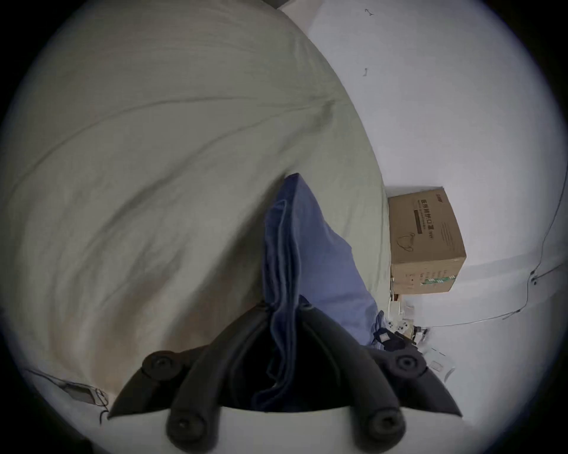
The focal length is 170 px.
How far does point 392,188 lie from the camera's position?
1109 millimetres

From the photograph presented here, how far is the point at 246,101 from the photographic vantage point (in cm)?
12.9

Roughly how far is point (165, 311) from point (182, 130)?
0.367 feet

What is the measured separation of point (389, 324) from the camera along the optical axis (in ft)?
2.249

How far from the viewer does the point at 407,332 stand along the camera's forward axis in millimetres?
1222

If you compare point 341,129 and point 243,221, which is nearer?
point 243,221

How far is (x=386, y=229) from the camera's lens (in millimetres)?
757

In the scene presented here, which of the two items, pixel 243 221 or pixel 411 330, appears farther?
pixel 411 330

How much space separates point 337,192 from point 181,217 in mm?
242

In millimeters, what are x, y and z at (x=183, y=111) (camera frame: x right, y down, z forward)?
(-70, -80, 84)

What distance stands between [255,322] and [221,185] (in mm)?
88

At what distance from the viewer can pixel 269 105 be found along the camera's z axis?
156mm

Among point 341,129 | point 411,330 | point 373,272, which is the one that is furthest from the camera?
point 411,330

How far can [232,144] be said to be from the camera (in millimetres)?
116

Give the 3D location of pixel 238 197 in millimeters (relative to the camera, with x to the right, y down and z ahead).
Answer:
(-33, -22, 118)

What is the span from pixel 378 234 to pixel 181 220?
597 millimetres

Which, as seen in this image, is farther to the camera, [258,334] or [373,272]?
[373,272]

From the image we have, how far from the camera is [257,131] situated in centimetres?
13.8

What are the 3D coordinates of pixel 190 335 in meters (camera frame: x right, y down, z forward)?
(-0.059, 0.067, 0.080)

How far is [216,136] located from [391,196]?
1.411 meters

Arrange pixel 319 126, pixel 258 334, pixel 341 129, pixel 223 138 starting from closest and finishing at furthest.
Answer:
1. pixel 258 334
2. pixel 223 138
3. pixel 319 126
4. pixel 341 129

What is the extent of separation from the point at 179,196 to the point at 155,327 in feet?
0.255

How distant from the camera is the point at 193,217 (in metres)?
0.091
